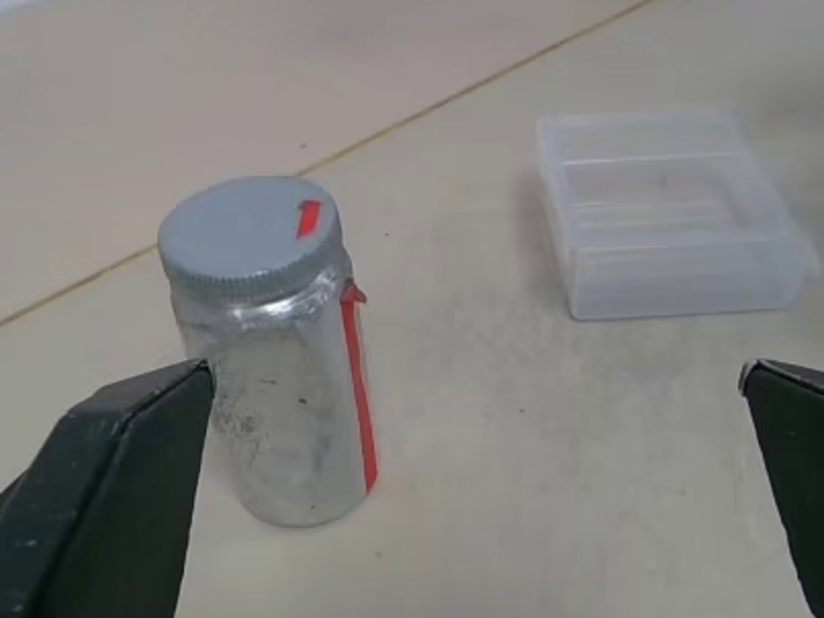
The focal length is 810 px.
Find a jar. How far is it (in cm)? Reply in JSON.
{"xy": [277, 363], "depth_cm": 21.8}
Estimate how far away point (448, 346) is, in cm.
32.4
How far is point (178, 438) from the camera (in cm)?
8.7
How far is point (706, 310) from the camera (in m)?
0.33
